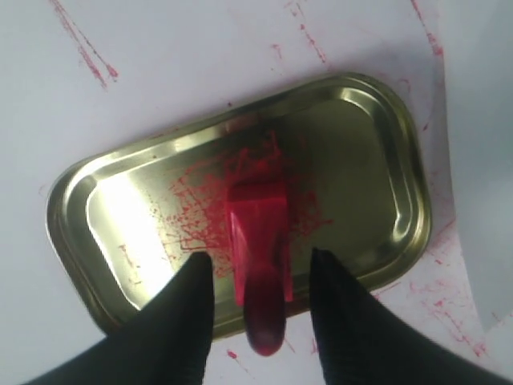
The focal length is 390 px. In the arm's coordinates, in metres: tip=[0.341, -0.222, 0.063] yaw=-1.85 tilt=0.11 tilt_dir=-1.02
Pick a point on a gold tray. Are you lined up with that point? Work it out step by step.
Gold tray: at (361, 160)
Going straight down, the gripper lands at: (261, 279)
Error right in the picture ≈ 0.041 m
Error up in the picture ≈ 0.027 m
Picture right, in the arm's axes = (cos(yaw), sin(yaw)) = (cos(-1.85), sin(-1.85)) = (-0.276, -0.961)
Picture up, in the arm's axes = (-sin(yaw), cos(yaw)) = (0.961, -0.276)
Move = error right × picture right + error up × picture up = 0.041 × (-0.276, -0.961) + 0.027 × (0.961, -0.276) = (0.015, -0.047) m
Goal = tip + move = (0.341, -0.222) + (0.015, -0.047) = (0.356, -0.269) m
Distance to move = √(0.015² + (-0.047)²) = 0.049 m
Lined up (within 0.02 m)? 0.049 ≥ 0.02, so no
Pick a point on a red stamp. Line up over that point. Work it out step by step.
Red stamp: at (256, 216)
Going straight down, the gripper lands at: (261, 279)
Error right in the picture ≈ 0.000 m
Error up in the picture ≈ 0.014 m
Picture right, in the arm's axes = (cos(yaw), sin(yaw)) = (cos(-1.85), sin(-1.85)) = (-0.276, -0.961)
Picture up, in the arm's axes = (-sin(yaw), cos(yaw)) = (0.961, -0.276)
Move = error right × picture right + error up × picture up = 0.000 × (-0.276, -0.961) + 0.014 × (0.961, -0.276) = (0.013, -0.004) m
Goal = tip + move = (0.341, -0.222) + (0.013, -0.004) = (0.354, -0.226) m
Distance to move = √(0.013² + (-0.004)²) = 0.014 m
Lined up before the move (within 0.02 m)? 0.014 < 0.02, so yes
